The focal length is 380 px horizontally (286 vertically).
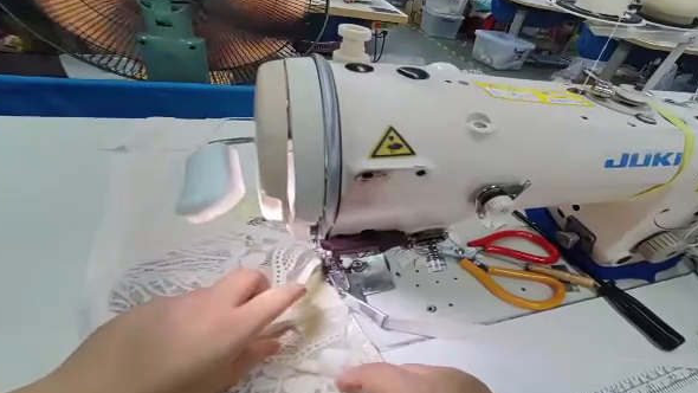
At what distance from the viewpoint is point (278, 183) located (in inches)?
6.92

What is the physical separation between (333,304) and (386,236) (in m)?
0.13

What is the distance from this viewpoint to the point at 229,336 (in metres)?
0.24

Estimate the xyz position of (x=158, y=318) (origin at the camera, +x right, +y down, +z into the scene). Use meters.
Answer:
(-0.096, 0.085, 0.249)

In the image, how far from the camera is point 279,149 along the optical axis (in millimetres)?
168

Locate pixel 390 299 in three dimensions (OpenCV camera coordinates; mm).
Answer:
(39, 117, 340)

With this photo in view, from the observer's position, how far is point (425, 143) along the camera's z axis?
0.17 m

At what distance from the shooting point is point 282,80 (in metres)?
0.17

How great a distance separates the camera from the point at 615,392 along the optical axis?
0.27 meters

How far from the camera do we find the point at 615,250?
12.46 inches

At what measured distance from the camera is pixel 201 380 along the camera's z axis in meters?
0.23

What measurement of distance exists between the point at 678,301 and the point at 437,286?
258 mm

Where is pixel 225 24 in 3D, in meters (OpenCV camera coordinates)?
(-0.258, -0.496, 0.870)

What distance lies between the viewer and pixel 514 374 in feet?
0.92
